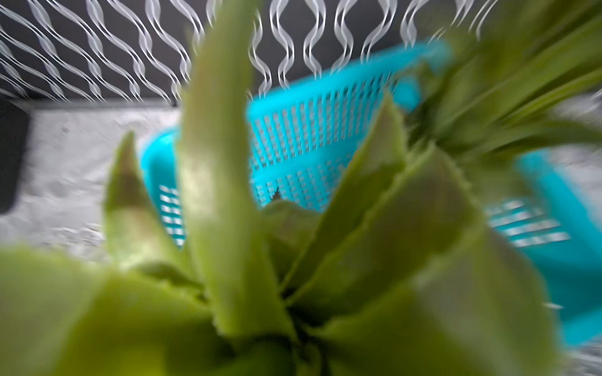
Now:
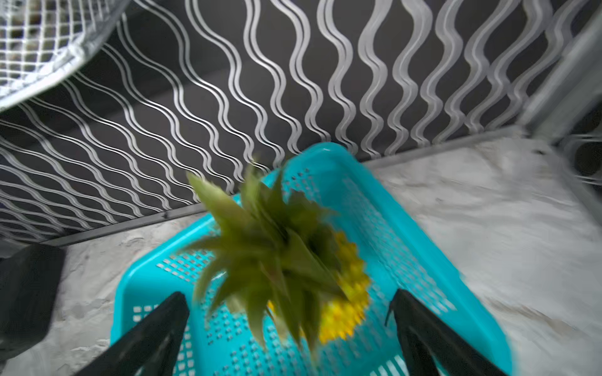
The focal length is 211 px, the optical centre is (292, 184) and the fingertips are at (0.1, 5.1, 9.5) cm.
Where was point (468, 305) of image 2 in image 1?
[586, 234]
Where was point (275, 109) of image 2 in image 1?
out of view
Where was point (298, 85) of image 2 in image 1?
out of view
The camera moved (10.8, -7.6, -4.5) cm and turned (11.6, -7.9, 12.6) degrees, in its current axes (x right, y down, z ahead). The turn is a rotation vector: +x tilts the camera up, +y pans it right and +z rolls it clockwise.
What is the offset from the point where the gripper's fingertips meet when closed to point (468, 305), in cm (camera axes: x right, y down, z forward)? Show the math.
Same point in image 1: (586, 234)
Lens distortion: small
Without the rotation = (586, 234) rotated by (-11.6, 7.9, -12.6) degrees = (722, 209)
Disparity in x = 722 - 468 = 254 px
Pixels from centre = 722 - 292 = 430 px
Depth = (focal length * move right - pixels from centre * move ahead) / disparity = (211 * 10.8 - 430 * (-4.5)) / 254 = (2278.8 - (-1935)) / 254 = 4213.8 / 254 = 16.6 cm
Right of the camera ≈ 13.9 cm
Down from the camera ≈ 9.0 cm
Offset = (right, down, depth) - fingertips = (13.9, 9.0, 16.6) - (0.1, 5.1, 9.5) = (13.8, 3.9, 7.1) cm
Between the fingers? no
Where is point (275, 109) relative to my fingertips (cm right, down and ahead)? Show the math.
Same point in image 1: out of view, so can't triangulate
Depth by eye ≈ 31.3 cm
Right of the camera ≈ -2.6 cm
Down from the camera ≈ -10.5 cm
Offset = (right, down, depth) - fingertips = (-2.6, -10.5, 31.3) - (0.1, 5.1, 9.5) = (-2.7, -15.6, 21.8) cm
Between the fingers? no
